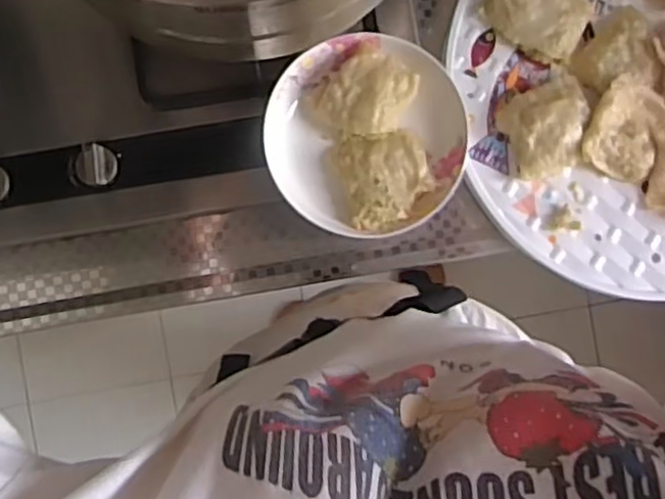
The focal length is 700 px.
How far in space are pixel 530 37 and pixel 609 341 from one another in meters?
1.037

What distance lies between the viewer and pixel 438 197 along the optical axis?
0.643m

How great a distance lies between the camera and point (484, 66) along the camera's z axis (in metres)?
0.672

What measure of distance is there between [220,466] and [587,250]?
49.5cm

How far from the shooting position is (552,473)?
30.3 centimetres

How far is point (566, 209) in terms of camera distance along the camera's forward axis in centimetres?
66.8

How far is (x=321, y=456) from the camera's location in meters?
0.283

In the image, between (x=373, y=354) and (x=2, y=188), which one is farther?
(x=2, y=188)

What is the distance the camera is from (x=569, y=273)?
0.673 m

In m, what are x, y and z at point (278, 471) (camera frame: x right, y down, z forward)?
(-0.021, 0.087, 0.274)

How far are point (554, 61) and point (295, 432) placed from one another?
20.12 inches

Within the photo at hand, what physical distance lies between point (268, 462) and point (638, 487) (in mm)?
151

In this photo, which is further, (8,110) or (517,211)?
(8,110)

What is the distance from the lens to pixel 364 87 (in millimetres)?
629

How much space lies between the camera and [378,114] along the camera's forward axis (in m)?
0.632

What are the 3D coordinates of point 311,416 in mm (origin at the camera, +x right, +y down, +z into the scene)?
(-10, 74, 310)

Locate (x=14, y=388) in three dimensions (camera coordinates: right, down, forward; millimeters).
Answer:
(-679, 296, 1484)

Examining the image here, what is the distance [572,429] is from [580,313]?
1303 millimetres

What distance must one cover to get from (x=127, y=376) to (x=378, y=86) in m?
1.078

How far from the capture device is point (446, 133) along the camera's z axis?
0.654m

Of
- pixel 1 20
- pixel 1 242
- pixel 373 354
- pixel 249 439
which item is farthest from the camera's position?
pixel 1 242

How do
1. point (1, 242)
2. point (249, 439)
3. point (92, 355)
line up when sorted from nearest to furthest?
1. point (249, 439)
2. point (1, 242)
3. point (92, 355)

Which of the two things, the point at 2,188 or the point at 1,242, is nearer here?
the point at 2,188
